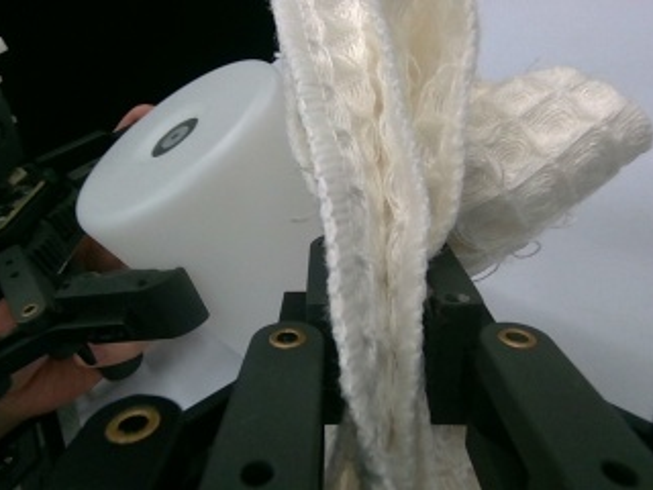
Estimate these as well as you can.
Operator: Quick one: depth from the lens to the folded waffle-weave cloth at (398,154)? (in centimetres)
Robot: 7.9 centimeters
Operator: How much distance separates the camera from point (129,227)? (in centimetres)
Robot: 13.7 centimeters
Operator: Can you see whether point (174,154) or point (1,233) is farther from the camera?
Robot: point (1,233)
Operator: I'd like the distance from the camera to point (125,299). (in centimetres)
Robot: 14.4 centimeters
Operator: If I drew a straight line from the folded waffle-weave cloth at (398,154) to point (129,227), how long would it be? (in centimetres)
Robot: 9.4 centimeters
